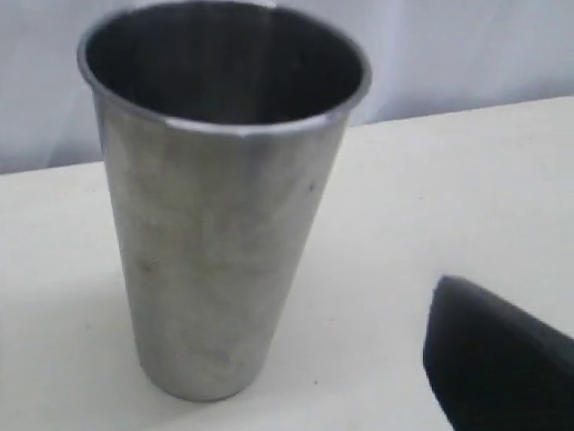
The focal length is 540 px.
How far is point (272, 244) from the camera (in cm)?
17.9
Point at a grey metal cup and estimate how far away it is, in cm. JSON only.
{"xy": [219, 191], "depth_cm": 16.0}
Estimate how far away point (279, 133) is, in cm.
14.5
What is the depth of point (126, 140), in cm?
15.5
